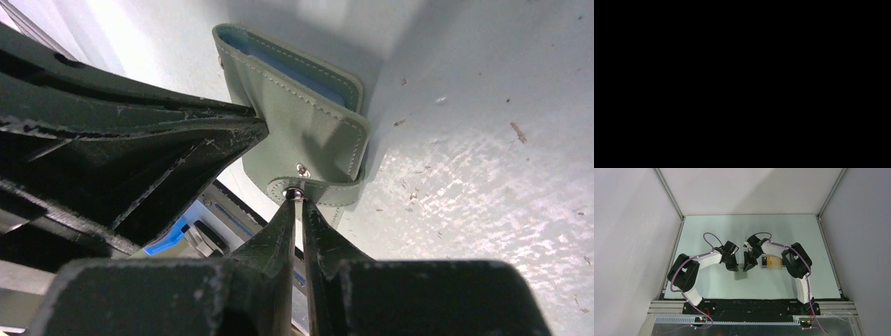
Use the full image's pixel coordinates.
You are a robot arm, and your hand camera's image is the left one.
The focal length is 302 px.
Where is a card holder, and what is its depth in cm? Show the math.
Location: (301, 112)
Edges: (284, 44), (321, 205)
Apparent span = sqrt((321 - 284)^2 + (205 - 44)^2) = 165 px
Actual span: about 7.2 cm
Depth = focal length * actual span / apparent span = 302 * 7.2 / 165 = 13.2 cm
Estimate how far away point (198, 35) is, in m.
0.16
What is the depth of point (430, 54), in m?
0.09
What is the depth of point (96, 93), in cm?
10.5
